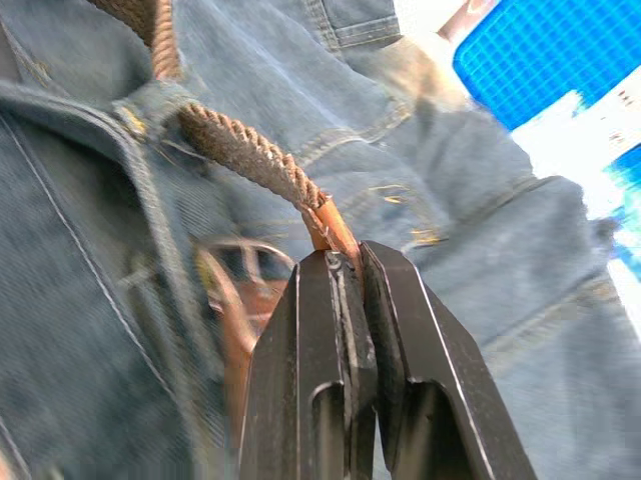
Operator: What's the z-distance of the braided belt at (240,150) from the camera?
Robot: About 11 cm.
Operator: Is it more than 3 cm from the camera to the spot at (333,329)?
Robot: Yes.
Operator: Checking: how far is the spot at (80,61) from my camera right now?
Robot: Close to 16 cm.
